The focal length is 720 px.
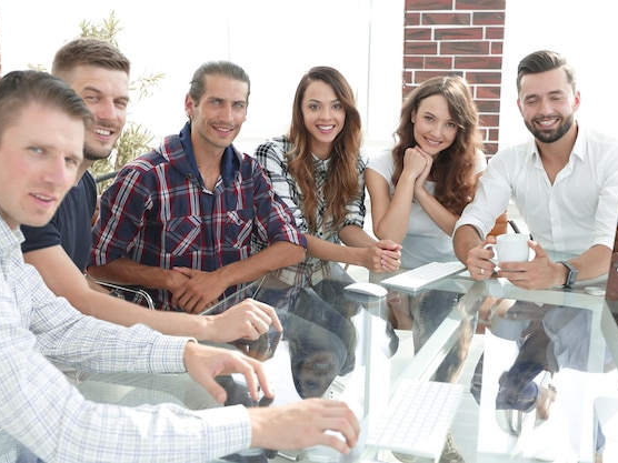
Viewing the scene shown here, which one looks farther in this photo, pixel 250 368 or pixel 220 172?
pixel 220 172

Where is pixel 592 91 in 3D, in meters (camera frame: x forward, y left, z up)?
(4.89, -1.93, 0.95)

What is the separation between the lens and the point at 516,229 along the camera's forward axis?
2.81 meters

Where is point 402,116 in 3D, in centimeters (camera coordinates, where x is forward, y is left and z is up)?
(298, -39, 48)

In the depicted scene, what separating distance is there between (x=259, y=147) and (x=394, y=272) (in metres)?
0.83

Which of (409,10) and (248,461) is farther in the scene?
(409,10)

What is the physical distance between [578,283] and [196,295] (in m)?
1.15

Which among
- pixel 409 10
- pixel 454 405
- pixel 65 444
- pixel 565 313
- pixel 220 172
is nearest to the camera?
pixel 65 444

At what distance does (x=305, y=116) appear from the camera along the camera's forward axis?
287 cm

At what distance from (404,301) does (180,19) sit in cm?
442

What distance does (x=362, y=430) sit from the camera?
4.11 ft

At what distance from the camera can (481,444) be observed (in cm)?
124

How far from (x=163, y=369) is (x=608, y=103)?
4303 millimetres

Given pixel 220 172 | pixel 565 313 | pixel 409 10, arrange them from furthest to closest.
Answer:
1. pixel 409 10
2. pixel 220 172
3. pixel 565 313

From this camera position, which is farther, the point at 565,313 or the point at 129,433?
the point at 565,313

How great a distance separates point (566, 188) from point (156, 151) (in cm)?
147

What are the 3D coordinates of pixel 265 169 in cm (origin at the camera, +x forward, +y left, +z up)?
(274, 17, 24)

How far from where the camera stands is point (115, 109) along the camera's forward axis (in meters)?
2.18

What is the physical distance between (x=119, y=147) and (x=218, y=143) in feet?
7.43

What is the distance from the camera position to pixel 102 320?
1.69 meters

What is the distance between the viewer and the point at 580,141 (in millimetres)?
2598

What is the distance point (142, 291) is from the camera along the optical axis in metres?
2.31

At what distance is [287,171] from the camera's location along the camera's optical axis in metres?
2.79
